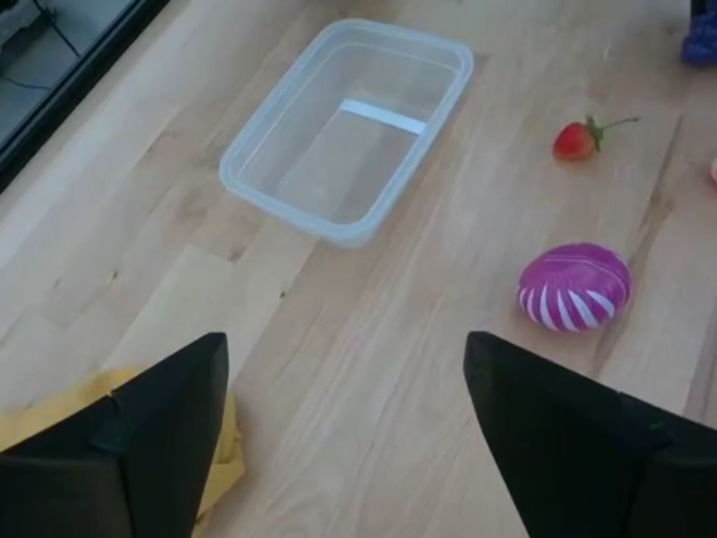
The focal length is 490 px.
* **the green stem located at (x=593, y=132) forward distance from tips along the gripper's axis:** 239 mm
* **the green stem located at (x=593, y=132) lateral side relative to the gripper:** right
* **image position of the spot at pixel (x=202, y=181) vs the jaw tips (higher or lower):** higher
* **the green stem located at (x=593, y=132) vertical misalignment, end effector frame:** 35 mm up
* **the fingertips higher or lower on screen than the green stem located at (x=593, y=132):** lower
